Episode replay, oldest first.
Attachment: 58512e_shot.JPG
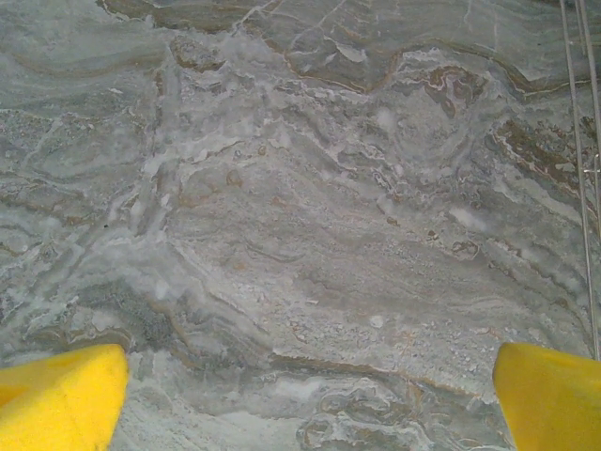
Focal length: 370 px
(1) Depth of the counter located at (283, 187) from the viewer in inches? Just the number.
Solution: 12.3
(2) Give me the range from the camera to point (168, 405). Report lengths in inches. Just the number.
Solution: 11.3
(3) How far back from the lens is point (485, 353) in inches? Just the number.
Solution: 11.4
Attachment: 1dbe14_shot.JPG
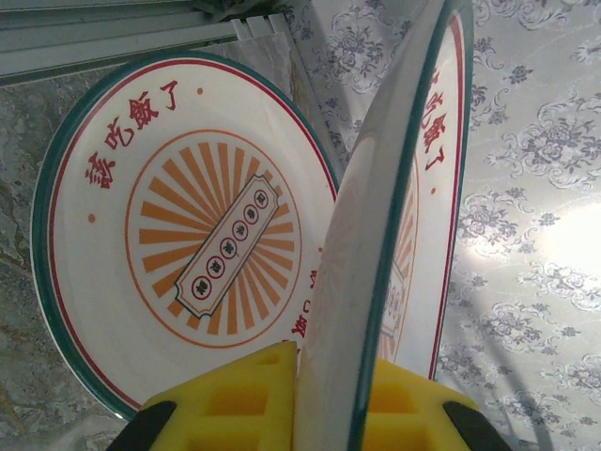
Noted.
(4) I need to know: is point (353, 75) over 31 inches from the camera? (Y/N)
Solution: N
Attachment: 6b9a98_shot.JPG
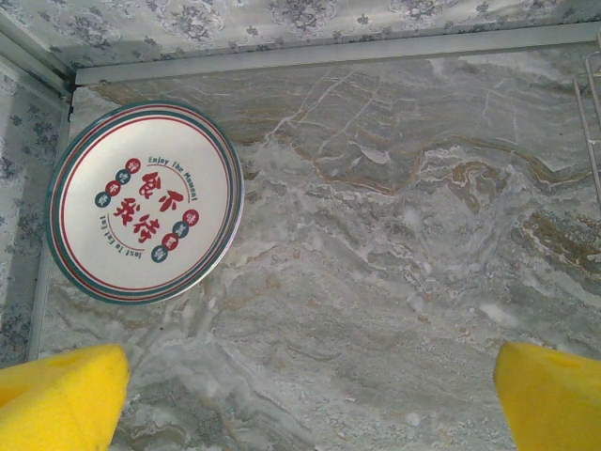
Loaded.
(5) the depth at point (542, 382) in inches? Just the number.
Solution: 3.0
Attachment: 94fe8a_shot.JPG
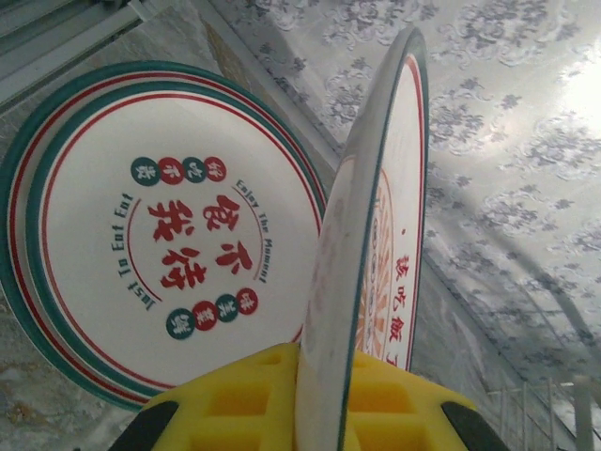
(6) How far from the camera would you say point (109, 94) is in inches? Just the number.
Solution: 7.3
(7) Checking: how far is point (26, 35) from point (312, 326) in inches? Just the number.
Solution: 10.9
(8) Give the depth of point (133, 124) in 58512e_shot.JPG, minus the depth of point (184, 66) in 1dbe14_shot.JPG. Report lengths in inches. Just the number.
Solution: 5.7
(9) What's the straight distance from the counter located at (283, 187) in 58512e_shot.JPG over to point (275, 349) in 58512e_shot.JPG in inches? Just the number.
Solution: 5.2
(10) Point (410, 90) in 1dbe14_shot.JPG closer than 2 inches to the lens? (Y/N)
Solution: N
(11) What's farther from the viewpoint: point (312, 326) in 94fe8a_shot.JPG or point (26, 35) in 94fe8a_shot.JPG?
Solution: point (26, 35) in 94fe8a_shot.JPG
